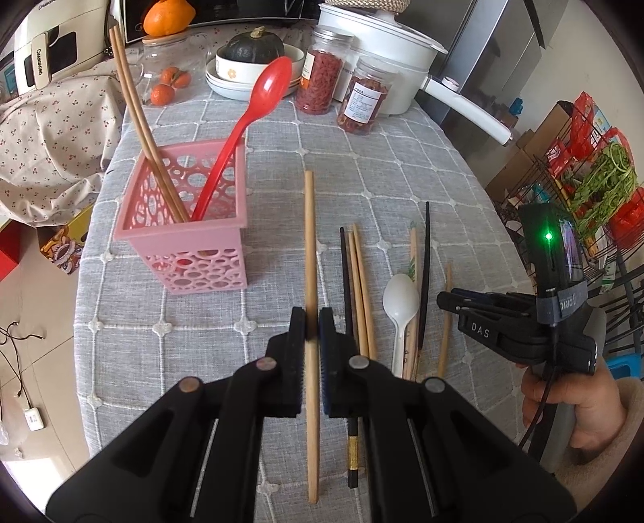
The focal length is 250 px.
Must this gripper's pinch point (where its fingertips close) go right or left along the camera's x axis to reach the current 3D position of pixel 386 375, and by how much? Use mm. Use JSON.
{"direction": "right", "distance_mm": 24}

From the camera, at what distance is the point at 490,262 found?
28.1cm

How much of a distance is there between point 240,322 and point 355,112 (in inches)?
12.33

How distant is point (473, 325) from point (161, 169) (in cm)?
24.0

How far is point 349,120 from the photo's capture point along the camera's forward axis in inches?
13.02

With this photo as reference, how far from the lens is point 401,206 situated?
0.29 m

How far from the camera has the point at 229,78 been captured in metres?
0.30

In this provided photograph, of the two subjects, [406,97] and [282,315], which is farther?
[406,97]

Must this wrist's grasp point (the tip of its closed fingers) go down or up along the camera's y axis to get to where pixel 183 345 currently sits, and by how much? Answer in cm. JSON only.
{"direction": "down", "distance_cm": 4.0}

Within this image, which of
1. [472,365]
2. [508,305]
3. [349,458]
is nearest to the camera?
[349,458]

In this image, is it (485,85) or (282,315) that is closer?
(282,315)

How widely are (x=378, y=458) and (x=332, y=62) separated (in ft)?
1.29

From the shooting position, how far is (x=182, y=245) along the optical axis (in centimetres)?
12.8

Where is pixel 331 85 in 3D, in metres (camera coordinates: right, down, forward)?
(0.030, -0.253, 0.311)

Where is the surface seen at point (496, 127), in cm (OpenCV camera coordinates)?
(35.6, -24.1, 33.1)

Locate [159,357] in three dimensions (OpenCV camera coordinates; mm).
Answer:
(-122, 84, 159)

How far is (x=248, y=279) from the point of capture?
210mm

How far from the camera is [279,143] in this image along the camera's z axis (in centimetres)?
30.1

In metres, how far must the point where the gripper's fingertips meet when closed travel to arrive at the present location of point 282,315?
0.08

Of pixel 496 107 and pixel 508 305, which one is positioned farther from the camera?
pixel 496 107

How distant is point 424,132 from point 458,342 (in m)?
0.39

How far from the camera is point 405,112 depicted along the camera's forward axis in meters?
0.43

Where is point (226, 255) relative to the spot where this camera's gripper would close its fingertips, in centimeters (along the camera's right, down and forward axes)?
(-5.3, -3.3, 1.8)

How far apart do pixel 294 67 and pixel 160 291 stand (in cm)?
35.6

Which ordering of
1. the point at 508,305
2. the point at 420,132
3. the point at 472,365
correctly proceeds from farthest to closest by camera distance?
the point at 420,132 → the point at 472,365 → the point at 508,305

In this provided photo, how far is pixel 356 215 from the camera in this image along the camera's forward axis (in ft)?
0.88

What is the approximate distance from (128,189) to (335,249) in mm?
187
